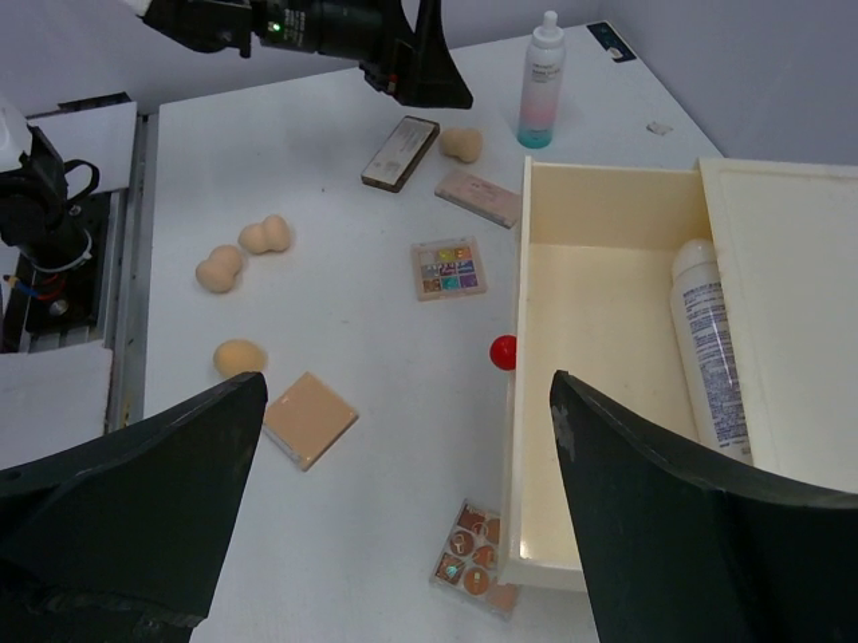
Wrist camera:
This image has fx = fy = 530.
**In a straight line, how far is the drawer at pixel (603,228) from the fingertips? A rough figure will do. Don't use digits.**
Twenty-four centimetres.

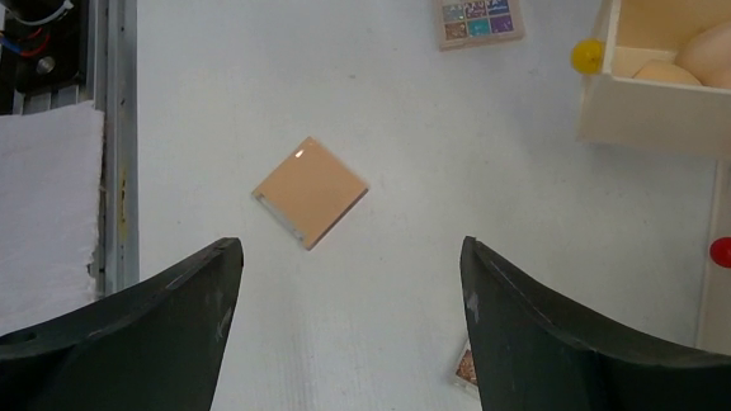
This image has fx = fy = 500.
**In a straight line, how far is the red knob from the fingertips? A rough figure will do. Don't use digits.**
Twenty-seven centimetres.

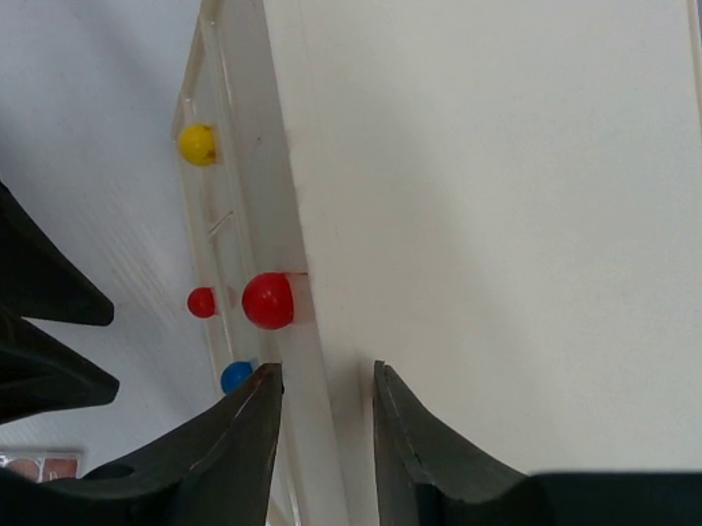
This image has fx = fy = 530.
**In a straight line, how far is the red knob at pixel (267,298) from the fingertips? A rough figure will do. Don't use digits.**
Three centimetres.

